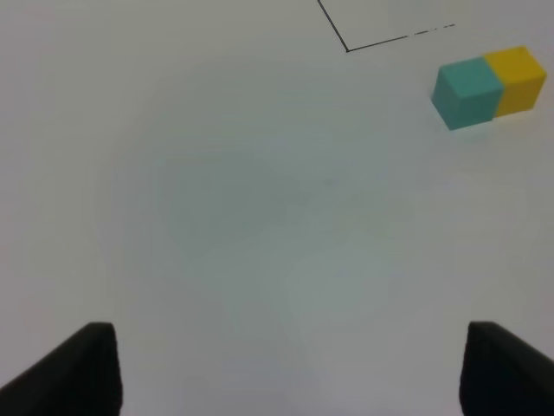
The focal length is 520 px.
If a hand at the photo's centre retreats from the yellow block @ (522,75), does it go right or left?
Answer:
Left
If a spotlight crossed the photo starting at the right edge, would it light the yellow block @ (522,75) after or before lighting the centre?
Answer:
Before
